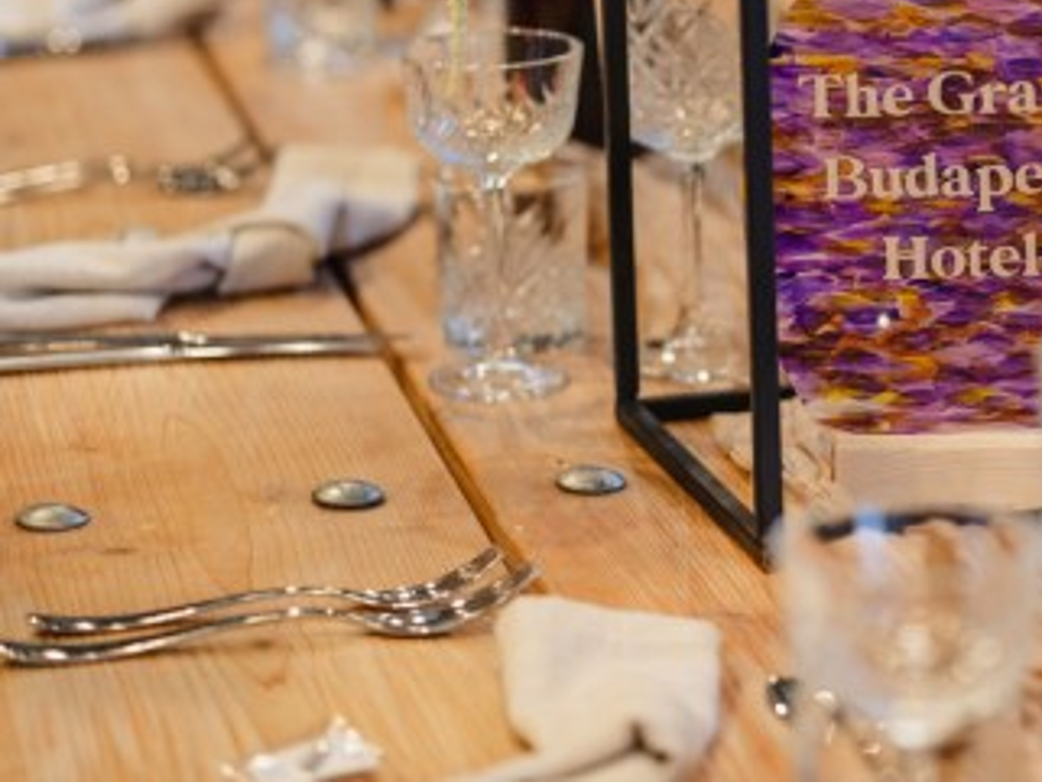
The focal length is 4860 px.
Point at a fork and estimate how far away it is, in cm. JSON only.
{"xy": [274, 595], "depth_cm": 195.5}
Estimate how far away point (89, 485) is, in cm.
212.0
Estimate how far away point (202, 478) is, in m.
2.126
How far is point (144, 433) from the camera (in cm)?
219.3
